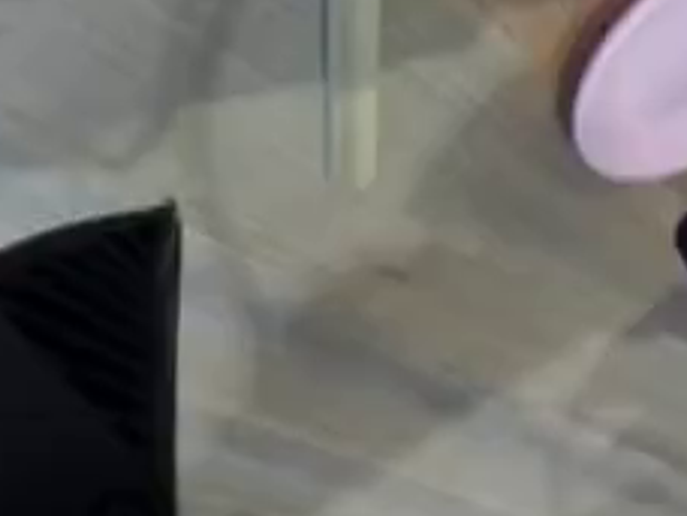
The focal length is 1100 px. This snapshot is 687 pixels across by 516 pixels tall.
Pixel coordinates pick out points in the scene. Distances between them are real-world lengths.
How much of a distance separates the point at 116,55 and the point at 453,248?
0.466 ft

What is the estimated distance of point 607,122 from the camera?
12.49 inches

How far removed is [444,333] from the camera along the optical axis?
378 mm

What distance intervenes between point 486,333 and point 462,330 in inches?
0.47

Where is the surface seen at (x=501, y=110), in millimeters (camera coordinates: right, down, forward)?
(43, -41, 308)

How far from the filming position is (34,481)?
111 mm

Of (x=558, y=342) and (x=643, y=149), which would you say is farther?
(x=558, y=342)

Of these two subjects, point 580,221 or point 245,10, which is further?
point 580,221

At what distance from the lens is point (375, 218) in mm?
319

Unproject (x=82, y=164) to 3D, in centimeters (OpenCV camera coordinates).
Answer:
(-6.2, -2.2, 25.7)

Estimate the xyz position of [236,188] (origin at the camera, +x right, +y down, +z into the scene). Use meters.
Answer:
(-0.028, -0.018, 0.285)

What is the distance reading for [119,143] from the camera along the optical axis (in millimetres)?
257

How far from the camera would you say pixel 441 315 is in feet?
1.211

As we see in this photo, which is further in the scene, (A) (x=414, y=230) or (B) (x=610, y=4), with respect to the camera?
(A) (x=414, y=230)

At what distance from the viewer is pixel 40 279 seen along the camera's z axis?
14.7 centimetres

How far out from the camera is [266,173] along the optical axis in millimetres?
286

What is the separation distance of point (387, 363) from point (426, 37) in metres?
0.136

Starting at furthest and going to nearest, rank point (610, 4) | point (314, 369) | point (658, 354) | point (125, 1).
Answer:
point (658, 354) > point (314, 369) > point (610, 4) > point (125, 1)

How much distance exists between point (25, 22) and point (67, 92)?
22 millimetres

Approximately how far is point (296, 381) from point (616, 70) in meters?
0.139

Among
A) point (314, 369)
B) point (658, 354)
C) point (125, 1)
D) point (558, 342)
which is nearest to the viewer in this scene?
point (125, 1)

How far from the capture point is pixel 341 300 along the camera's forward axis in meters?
0.340
